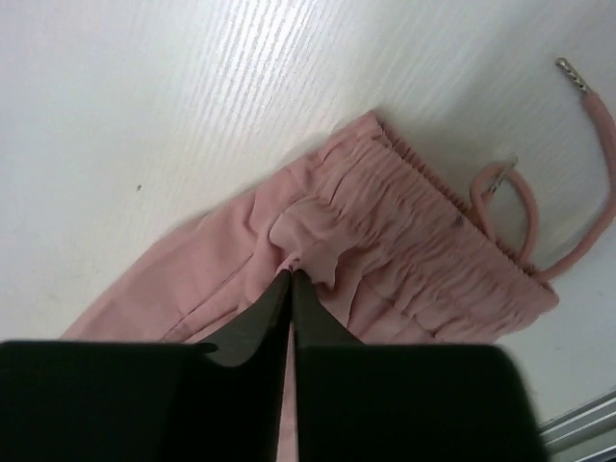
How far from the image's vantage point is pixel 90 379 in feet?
0.10

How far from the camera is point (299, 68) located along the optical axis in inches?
6.59

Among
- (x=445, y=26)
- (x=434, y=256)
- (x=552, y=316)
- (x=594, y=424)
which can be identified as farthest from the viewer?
(x=594, y=424)

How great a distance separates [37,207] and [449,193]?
0.26 meters

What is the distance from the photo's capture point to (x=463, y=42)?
0.15 meters

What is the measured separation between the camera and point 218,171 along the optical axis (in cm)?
20.3

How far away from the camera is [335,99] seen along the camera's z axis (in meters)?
0.17

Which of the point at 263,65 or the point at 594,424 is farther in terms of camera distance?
the point at 594,424

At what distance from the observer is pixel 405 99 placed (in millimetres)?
164

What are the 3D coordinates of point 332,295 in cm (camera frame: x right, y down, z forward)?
(1.1, 2.6, 16.8)

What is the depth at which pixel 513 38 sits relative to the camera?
0.473 ft

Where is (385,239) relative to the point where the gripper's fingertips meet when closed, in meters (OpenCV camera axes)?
(0.041, -0.016, 0.019)

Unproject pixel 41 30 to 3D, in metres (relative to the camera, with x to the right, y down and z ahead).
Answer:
(-0.131, -0.102, 0.184)

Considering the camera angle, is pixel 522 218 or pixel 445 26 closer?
pixel 445 26

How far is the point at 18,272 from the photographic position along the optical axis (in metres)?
0.28

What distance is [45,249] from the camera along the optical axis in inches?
10.44

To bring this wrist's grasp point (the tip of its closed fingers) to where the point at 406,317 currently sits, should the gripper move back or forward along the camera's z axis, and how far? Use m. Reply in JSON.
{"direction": "forward", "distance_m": 0.030}

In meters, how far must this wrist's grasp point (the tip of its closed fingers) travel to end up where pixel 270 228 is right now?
0.04

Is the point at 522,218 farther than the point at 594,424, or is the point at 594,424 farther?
the point at 594,424

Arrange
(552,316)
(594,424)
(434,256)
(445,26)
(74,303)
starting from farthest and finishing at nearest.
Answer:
(74,303)
(594,424)
(552,316)
(434,256)
(445,26)

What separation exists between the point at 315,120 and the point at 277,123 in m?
0.02

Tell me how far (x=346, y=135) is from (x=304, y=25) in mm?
49

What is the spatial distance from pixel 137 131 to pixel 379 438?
21.1cm

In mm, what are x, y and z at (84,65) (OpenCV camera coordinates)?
(-113, -87, 189)

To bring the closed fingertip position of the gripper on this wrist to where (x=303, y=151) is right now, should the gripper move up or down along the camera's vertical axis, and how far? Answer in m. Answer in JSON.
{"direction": "up", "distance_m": 0.059}

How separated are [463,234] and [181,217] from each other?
0.511 ft

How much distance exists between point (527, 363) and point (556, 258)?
75 mm
